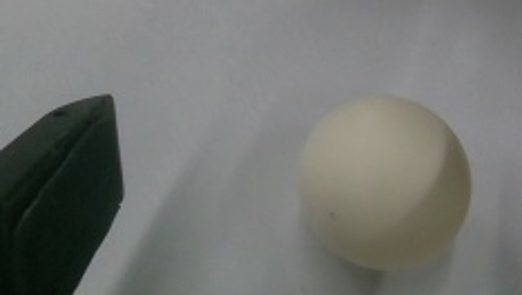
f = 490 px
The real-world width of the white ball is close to 0.038 m.
